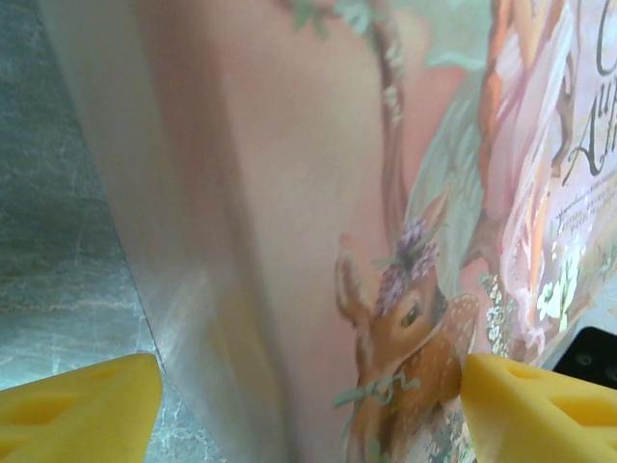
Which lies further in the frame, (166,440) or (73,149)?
(166,440)

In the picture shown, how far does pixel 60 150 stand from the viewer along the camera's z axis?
0.101 metres

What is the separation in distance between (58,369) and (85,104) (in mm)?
78

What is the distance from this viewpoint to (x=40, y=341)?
0.108 metres

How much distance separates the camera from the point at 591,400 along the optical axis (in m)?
0.070

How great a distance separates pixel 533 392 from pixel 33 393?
9.5 centimetres

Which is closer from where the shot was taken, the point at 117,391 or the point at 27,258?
the point at 117,391

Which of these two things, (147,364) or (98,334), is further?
(98,334)

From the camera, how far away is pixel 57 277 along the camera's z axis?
107 mm

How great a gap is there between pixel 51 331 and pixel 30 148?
5.2 cm

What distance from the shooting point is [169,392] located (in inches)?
5.39

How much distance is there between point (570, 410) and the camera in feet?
0.230

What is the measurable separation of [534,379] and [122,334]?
4.54 inches

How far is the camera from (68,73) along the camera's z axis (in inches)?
3.87

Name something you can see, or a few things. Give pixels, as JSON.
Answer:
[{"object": "tin", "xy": [289, 193]}]

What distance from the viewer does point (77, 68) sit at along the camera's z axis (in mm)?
99

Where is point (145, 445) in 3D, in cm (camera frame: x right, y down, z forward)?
(-3.7, 5.0, 8.8)

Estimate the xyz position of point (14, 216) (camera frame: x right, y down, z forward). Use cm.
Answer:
(-7.5, -0.4, 9.8)
